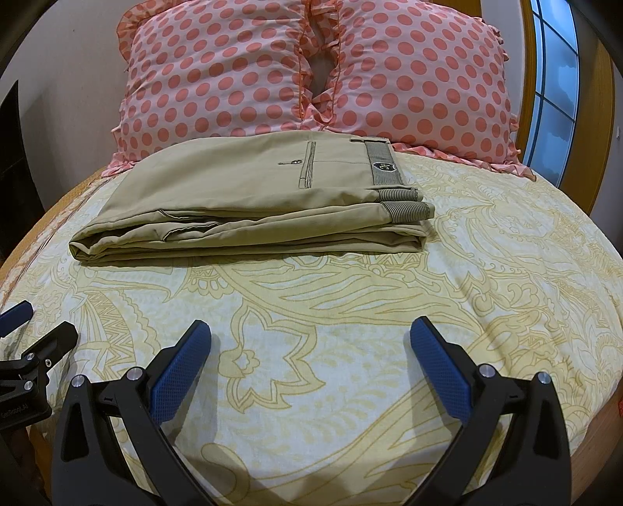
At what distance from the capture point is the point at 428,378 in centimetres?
8.6

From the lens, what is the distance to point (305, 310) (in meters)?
0.12

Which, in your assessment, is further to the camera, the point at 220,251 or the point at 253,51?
the point at 253,51

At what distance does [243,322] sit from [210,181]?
0.496 feet

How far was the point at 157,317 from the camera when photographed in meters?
0.11

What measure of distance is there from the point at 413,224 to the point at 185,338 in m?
0.16

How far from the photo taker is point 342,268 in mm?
141

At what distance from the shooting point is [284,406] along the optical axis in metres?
0.08

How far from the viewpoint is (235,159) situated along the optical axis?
248 mm

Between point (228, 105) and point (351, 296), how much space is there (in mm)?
390

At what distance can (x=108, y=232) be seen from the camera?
14.9cm

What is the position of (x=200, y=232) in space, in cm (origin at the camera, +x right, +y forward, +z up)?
(-7.2, 14.5, 1.4)

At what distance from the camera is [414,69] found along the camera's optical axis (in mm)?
283

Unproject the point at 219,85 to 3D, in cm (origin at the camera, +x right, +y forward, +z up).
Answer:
(-16.2, 32.6, 30.1)

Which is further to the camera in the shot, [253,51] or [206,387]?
[253,51]

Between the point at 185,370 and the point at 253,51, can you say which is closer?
the point at 185,370

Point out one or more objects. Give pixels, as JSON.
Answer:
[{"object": "window", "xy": [553, 90]}]

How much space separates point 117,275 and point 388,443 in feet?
0.63
